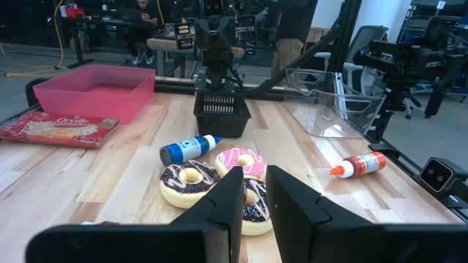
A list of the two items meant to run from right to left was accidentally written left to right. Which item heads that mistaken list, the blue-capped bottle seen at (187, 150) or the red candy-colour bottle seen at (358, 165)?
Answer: The blue-capped bottle
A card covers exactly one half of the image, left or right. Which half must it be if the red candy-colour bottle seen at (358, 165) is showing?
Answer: Left
